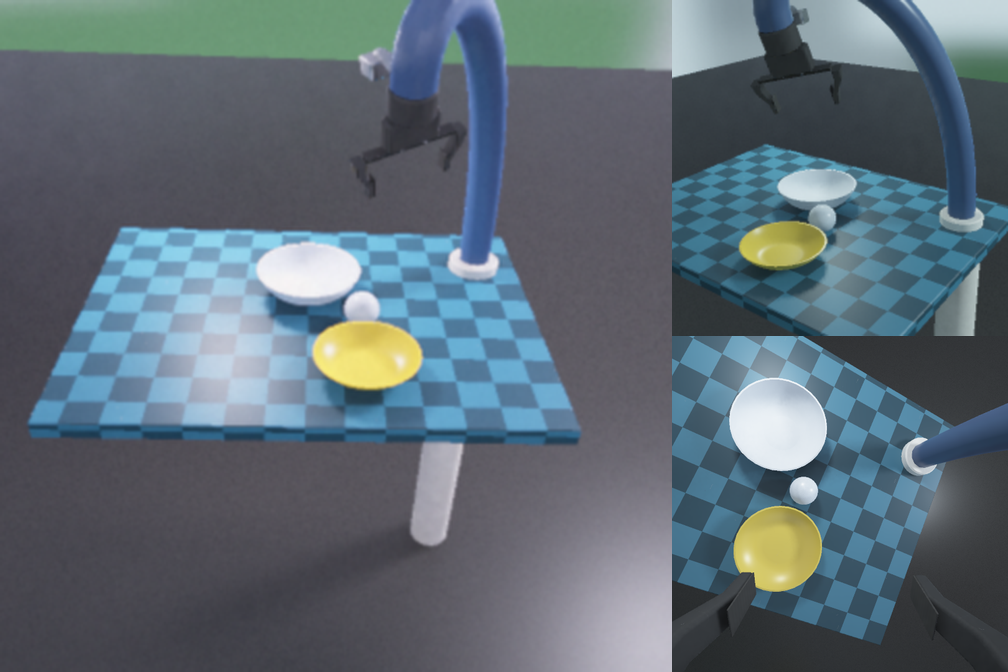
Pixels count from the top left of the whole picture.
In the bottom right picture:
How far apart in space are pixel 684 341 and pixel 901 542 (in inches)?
24.61

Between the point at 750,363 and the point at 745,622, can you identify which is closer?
the point at 750,363

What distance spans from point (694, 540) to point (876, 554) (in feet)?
1.253

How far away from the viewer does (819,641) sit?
3.897 feet

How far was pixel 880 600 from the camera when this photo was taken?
45.2cm

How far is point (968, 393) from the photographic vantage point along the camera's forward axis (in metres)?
1.498

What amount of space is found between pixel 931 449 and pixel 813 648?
1.319 m

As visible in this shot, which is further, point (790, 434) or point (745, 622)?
point (745, 622)

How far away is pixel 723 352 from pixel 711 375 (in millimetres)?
57

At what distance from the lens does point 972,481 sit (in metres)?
1.483

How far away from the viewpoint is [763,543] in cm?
39.3

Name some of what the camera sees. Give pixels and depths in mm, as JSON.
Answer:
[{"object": "ball", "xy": [803, 490], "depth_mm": 363}, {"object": "bowl", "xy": [778, 548], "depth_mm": 399}]

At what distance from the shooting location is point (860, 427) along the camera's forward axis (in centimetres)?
45.3

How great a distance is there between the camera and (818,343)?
1241 mm

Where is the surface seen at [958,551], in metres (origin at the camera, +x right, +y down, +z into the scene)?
(0.870, 0.351, 1.434)

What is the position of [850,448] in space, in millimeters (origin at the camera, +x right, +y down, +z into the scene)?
(25, -129, 446)

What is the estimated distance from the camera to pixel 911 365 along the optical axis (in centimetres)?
139.2
